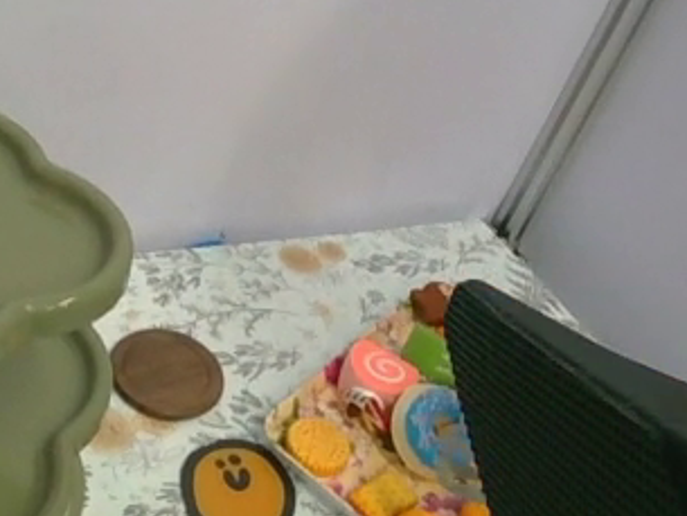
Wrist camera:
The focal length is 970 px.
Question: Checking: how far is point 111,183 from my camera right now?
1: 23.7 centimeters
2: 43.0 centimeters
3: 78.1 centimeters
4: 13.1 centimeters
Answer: 3

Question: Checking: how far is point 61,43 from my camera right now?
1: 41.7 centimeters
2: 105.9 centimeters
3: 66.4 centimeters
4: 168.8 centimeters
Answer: 3

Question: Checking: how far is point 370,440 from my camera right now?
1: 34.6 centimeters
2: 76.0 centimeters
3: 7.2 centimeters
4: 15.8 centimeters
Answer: 2

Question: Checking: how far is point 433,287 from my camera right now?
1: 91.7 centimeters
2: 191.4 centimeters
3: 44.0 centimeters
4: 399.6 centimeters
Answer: 1

